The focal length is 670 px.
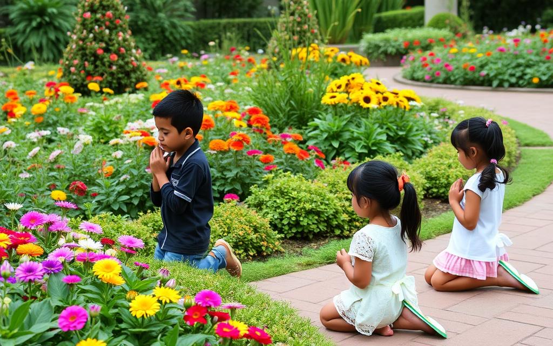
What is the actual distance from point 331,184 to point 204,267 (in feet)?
6.47

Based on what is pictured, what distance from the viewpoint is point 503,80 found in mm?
13742

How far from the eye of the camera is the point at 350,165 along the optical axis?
19.7 ft

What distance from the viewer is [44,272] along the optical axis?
227 centimetres

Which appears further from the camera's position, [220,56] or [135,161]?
[220,56]

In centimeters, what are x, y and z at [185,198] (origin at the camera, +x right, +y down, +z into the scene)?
(-47, 13, 348)

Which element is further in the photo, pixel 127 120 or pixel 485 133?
pixel 127 120

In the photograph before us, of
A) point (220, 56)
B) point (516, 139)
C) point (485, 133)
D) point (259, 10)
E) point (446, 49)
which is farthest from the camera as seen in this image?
point (259, 10)

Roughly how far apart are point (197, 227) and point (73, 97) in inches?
162

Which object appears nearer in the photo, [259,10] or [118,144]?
[118,144]

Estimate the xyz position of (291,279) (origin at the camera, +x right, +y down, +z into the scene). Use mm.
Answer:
(96, 662, 4168)

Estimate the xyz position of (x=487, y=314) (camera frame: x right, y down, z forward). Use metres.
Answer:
(1.12, 0.75, 3.54)

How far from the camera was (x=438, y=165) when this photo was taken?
6.18 meters

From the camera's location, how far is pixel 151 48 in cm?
1947

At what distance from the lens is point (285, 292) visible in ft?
12.9

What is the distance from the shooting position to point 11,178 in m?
4.83

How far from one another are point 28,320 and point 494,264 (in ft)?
8.92

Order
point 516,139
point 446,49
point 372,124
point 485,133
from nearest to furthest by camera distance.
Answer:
1. point 485,133
2. point 372,124
3. point 516,139
4. point 446,49

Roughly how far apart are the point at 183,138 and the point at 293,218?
1.56 meters

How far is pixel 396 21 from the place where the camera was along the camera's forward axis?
2439 centimetres

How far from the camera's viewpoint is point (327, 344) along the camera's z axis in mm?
2900

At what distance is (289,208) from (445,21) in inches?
693

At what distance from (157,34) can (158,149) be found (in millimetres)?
16764
